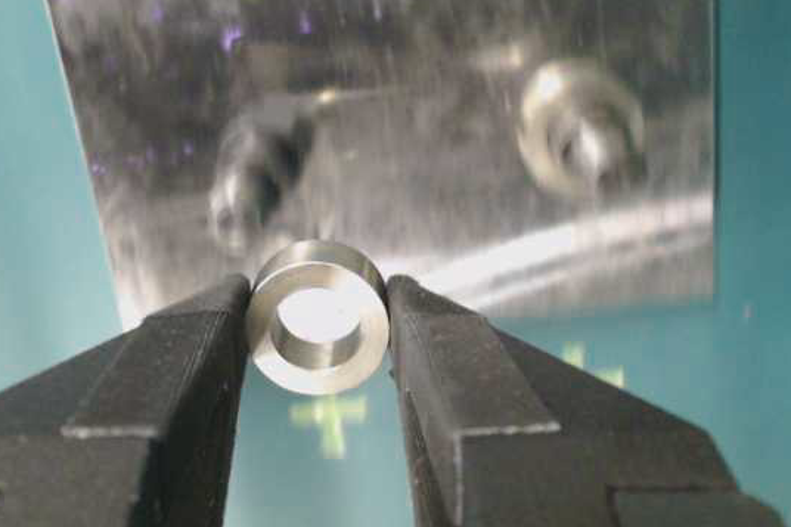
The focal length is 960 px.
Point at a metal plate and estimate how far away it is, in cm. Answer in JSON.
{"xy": [381, 108], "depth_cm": 22.4}
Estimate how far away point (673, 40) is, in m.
0.217
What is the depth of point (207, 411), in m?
0.124
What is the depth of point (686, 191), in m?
0.228
